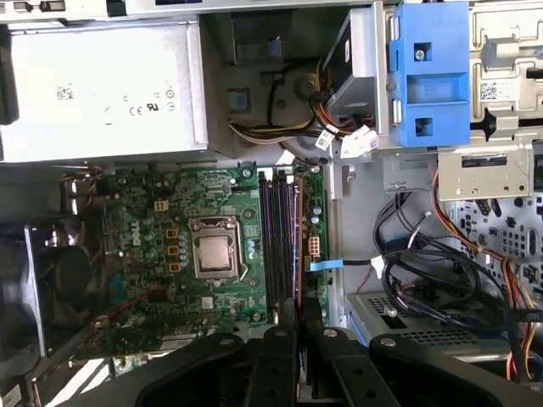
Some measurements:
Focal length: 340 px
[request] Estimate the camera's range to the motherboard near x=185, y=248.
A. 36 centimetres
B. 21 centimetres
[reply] A
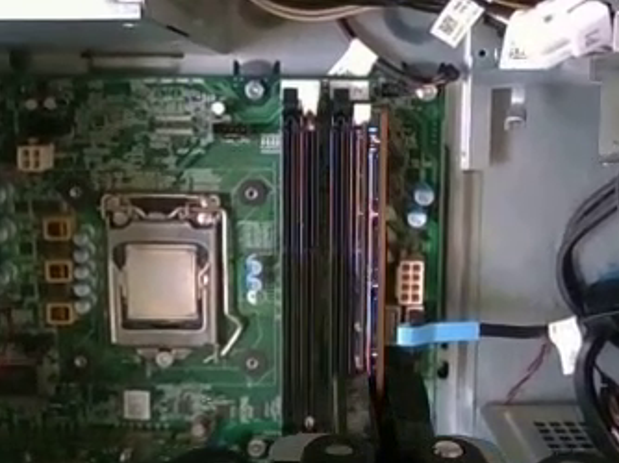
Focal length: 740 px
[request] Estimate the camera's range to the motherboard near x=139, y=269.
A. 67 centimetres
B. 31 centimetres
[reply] B
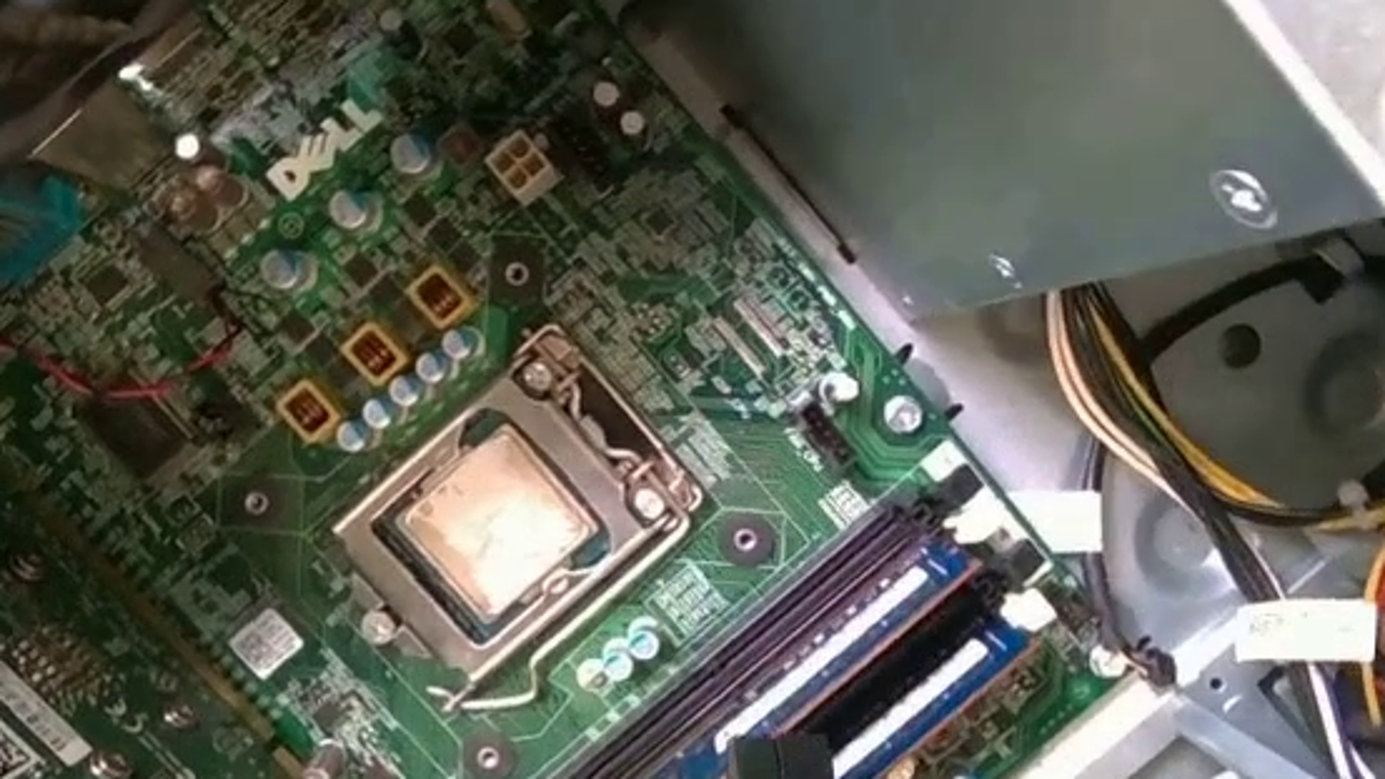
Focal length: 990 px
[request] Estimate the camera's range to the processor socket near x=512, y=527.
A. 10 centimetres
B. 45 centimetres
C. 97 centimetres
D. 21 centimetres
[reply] D
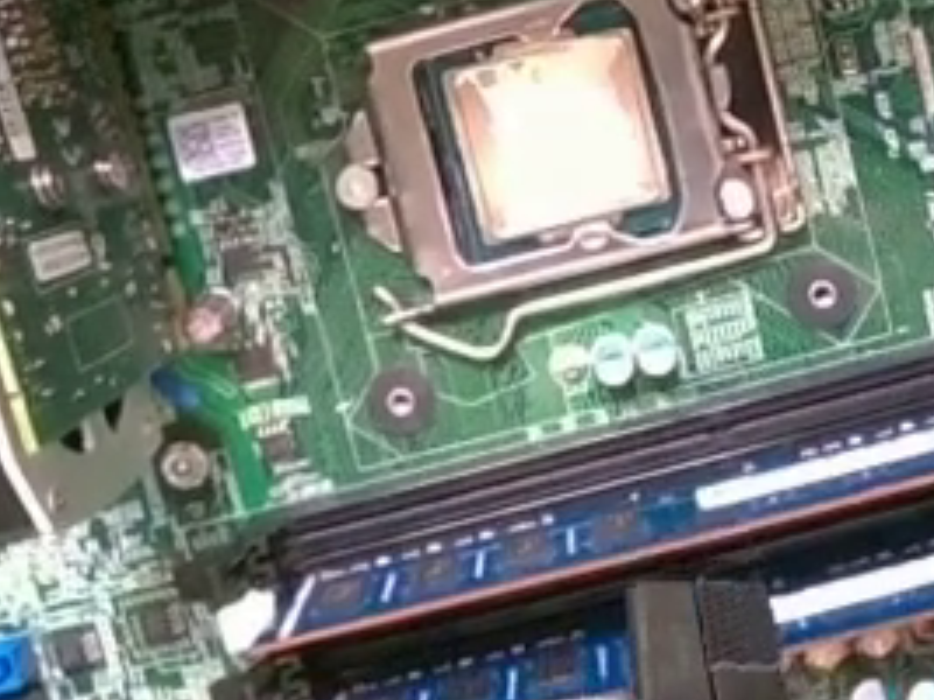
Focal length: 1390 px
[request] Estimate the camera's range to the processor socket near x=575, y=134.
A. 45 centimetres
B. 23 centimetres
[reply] B
